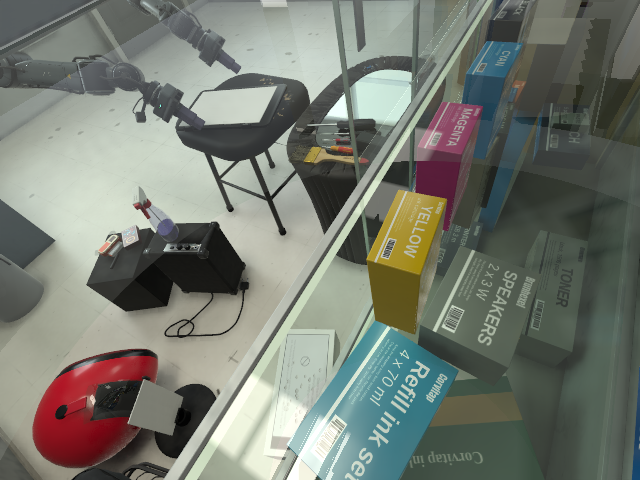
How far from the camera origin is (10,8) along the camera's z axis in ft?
0.160

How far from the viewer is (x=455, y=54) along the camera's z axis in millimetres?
615

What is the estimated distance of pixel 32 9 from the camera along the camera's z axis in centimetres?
5.1

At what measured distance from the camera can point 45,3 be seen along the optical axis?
5.2 centimetres

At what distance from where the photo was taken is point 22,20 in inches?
1.97

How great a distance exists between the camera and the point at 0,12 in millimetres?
48

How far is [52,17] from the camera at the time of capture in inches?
2.08
